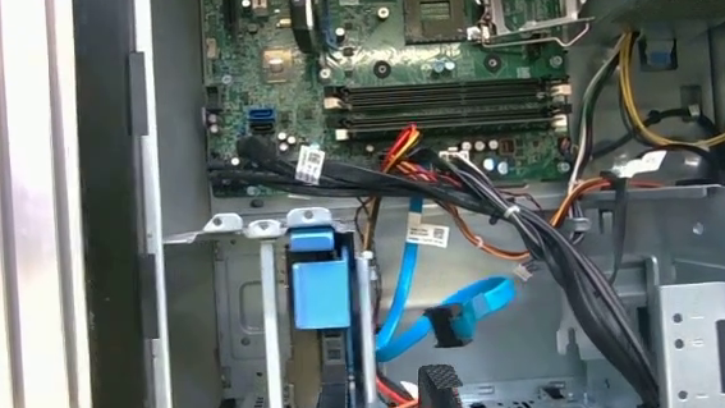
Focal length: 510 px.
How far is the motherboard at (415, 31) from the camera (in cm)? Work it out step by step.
Physical span ≈ 22.8 cm
Edges: (203, 31), (546, 31)
Apparent span = 546 - 203 = 343 px
Distance = focal length * physical span / apparent span = 510 * 22.8 / 343 = 33.9 cm
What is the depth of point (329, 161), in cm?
26.8
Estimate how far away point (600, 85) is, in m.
0.34
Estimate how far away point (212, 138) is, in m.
0.34
